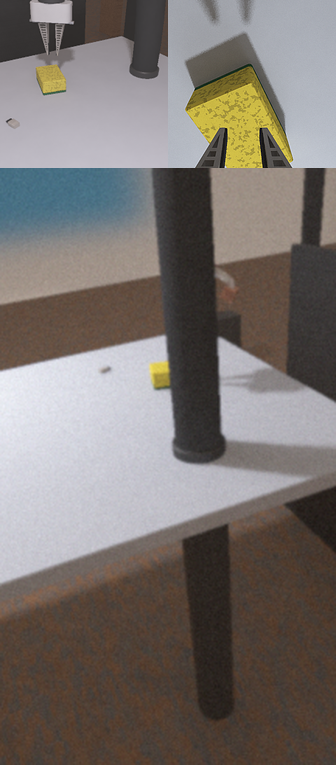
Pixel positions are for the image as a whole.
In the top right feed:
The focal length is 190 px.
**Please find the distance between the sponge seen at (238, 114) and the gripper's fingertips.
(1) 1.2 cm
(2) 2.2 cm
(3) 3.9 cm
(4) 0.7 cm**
3

